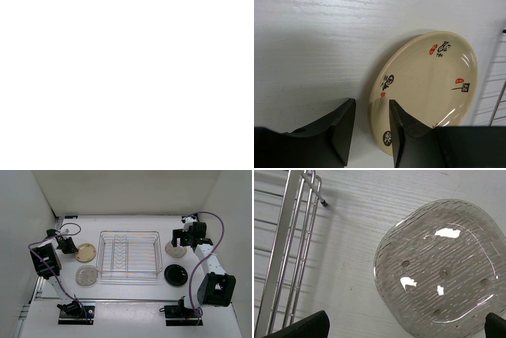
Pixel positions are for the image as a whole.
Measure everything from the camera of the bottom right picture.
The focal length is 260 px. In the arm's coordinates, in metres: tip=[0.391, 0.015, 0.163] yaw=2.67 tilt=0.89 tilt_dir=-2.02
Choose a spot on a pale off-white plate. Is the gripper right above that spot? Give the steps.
Pale off-white plate: at (445, 270)
Where the gripper would land: (415, 303)
Offset right in the picture ≈ 0.035 m
Offset up in the picture ≈ 0.038 m
Picture right, in the arm's axes = (cos(yaw), sin(yaw)) = (cos(2.67), sin(2.67)) = (-0.891, 0.454)
Picture up, in the arm's axes = (-sin(yaw), cos(yaw)) = (-0.454, -0.891)
Move = offset right · picture right + offset up · picture up = 0.035 · (-0.891, 0.454) + 0.038 · (-0.454, -0.891) = (-0.048, -0.018) m
Goal = tip + move = (0.391, 0.015) + (-0.048, -0.018) = (0.343, -0.003) m
Length of the move = √((-0.048)² + (-0.018)²) = 0.051 m
Lined up (within 0.02 m)? 0.051 ≥ 0.02, so no
